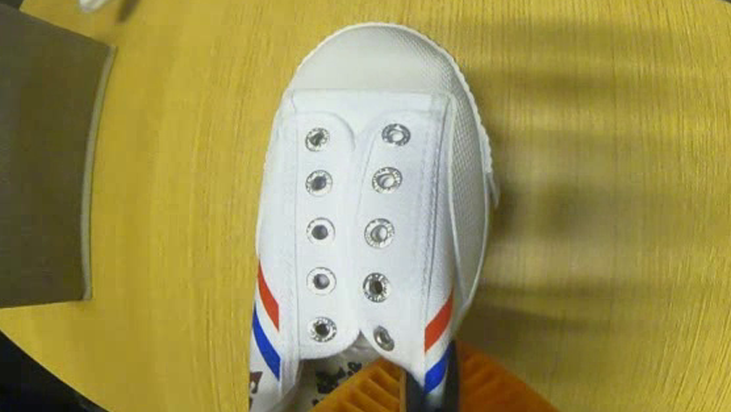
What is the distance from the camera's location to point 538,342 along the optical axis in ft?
0.69

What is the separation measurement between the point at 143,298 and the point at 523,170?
301 mm

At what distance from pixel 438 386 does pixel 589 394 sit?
143mm

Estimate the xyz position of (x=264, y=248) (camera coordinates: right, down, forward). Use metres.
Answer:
(-0.034, 0.016, 0.144)

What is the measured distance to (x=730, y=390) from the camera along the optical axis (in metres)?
0.17

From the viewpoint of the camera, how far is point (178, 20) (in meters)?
0.32

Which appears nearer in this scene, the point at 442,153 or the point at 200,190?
the point at 442,153

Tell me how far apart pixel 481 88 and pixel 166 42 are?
10.78 inches

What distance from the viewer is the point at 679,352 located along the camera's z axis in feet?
0.60

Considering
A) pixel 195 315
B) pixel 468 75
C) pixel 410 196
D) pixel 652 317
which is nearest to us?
pixel 410 196

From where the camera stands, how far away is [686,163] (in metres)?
0.19

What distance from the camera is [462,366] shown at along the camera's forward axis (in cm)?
12.3

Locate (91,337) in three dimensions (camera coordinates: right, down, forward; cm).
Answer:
(-27.1, 14.7, 33.8)

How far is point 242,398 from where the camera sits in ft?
0.90

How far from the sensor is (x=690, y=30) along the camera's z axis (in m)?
0.19

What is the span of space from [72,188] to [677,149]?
46.0cm

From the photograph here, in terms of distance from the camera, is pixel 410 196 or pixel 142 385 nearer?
pixel 410 196
